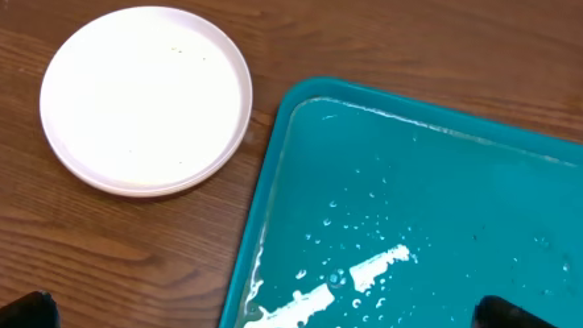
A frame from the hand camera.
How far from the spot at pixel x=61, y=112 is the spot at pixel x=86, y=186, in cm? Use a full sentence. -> The real-world distance between the spot at pixel x=86, y=186 and the spot at pixel x=61, y=112 is approximately 7 cm.
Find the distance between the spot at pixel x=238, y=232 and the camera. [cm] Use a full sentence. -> The spot at pixel x=238, y=232 is at a depth of 37 cm.
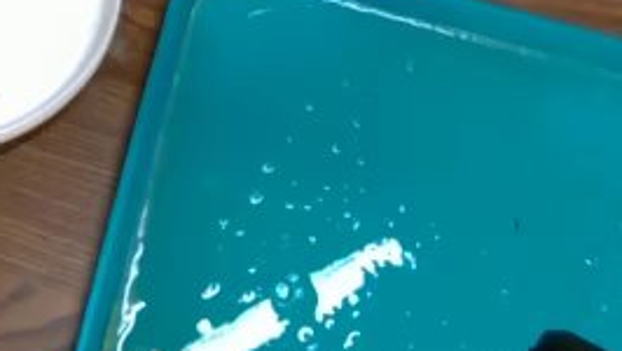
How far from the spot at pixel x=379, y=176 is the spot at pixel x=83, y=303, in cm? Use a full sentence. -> The real-world distance between the spot at pixel x=83, y=303 and the spot at pixel x=379, y=176 is approximately 16 cm.
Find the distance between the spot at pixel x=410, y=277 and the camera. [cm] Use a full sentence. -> The spot at pixel x=410, y=277 is at a depth of 40 cm.
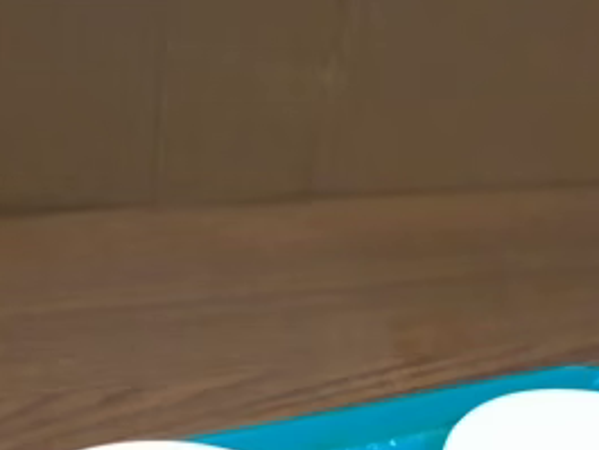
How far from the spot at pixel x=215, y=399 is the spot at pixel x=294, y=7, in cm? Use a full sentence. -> The real-world distance between the spot at pixel x=294, y=7 and the spot at pixel x=215, y=399 is approximately 34 cm.
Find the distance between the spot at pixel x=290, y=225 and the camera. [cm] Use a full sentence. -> The spot at pixel x=290, y=225 is at a depth of 63 cm.
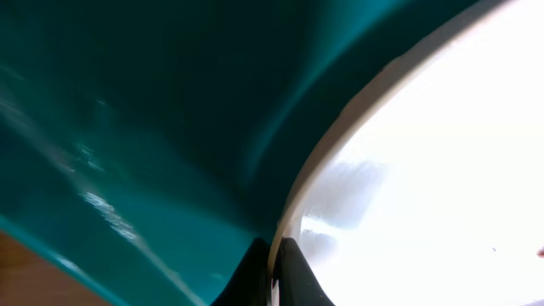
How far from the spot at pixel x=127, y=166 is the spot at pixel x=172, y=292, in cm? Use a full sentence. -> The real-world distance between the spot at pixel x=172, y=292 and the spot at pixel x=127, y=166 is approximately 7 cm.
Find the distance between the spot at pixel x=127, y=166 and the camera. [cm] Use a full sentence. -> The spot at pixel x=127, y=166 is at a depth of 8 cm.
